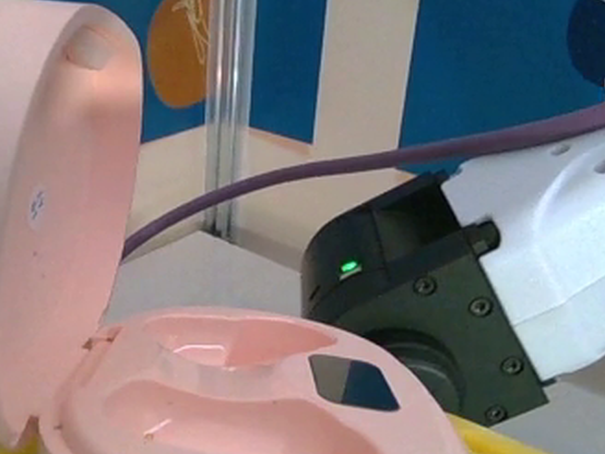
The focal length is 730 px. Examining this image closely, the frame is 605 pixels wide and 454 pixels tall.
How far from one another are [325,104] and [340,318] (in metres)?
0.66

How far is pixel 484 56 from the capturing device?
0.73 meters

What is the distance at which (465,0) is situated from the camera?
72.5 cm

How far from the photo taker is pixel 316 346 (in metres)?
0.09

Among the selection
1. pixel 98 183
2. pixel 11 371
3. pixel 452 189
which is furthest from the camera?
pixel 452 189

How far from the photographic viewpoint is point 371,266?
0.23 meters

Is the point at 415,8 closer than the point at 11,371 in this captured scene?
No

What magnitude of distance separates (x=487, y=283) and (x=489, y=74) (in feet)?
1.87

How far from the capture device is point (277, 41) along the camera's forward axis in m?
0.86

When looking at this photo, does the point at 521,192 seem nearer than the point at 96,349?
No

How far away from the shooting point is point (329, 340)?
93 millimetres

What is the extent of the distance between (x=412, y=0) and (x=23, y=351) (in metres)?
0.75

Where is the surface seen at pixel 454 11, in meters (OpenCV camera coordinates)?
(0.153, -0.218, 0.734)

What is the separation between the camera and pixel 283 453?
6.6 cm

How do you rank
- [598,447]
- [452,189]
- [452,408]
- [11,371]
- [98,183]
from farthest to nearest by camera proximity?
[598,447] → [452,189] → [452,408] → [98,183] → [11,371]

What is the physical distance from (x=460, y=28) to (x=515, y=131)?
0.53 meters

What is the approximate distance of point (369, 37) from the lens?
2.608ft

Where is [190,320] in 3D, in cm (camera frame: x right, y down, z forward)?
(-1.4, 1.2, 9.2)

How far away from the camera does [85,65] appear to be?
7.6cm

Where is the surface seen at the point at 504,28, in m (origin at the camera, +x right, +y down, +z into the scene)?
(0.196, -0.194, 0.713)

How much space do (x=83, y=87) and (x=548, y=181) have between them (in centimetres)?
16.9

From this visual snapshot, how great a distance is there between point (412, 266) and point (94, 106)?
0.14 metres

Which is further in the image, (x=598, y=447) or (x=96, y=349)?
(x=598, y=447)
